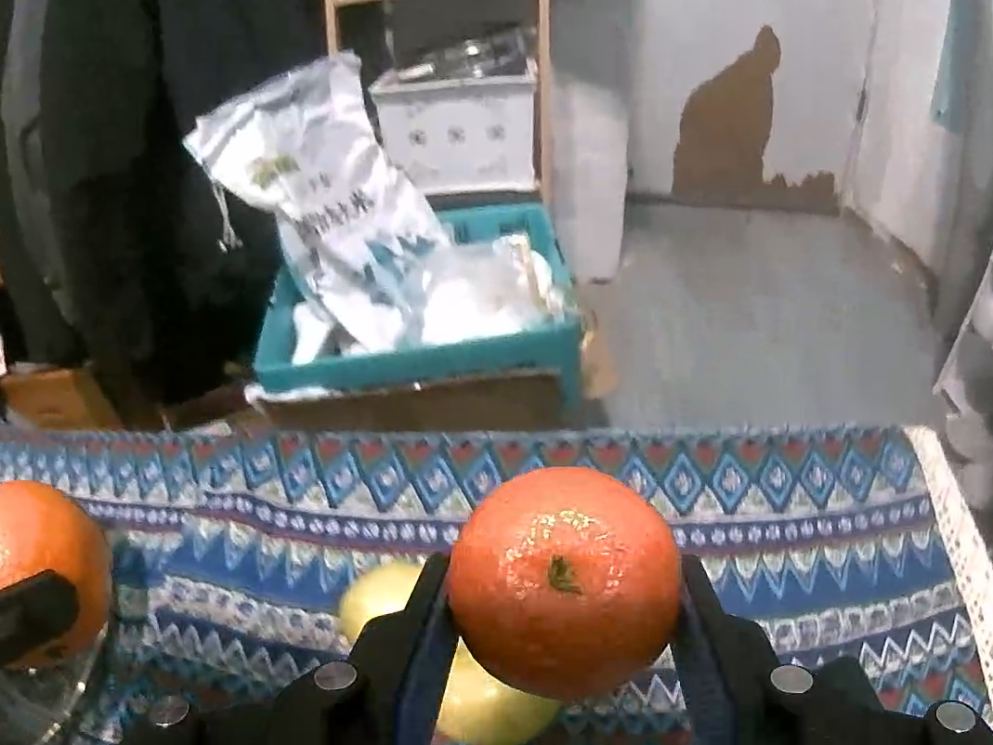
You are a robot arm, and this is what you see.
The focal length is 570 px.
Operator: Tell me if the orange @ [564, 570] would slide into a 20 mm opening without touching the sides.
1) Yes
2) No
Robot: 2
Operator: What's the spatial distance between the teal crate @ [553, 347] and the orange @ [564, 570]?
1) 2117 mm
2) 247 mm
3) 1035 mm
4) 506 mm
Robot: 4
